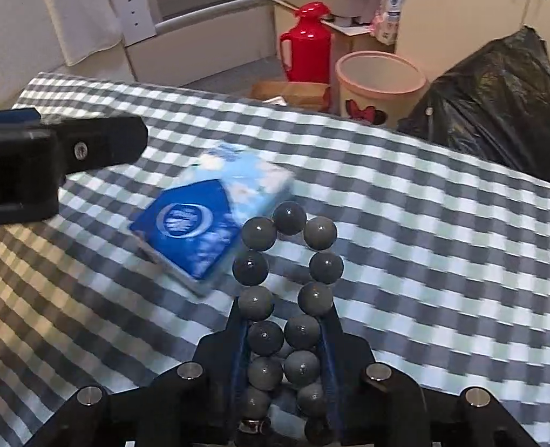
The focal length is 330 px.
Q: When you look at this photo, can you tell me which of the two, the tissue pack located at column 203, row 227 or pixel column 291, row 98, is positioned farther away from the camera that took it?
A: pixel column 291, row 98
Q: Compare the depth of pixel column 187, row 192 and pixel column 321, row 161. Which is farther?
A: pixel column 321, row 161
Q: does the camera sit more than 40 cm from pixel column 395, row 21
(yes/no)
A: yes
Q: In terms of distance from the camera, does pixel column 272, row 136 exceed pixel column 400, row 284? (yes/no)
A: yes
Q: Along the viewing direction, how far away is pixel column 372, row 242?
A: 15.8 cm
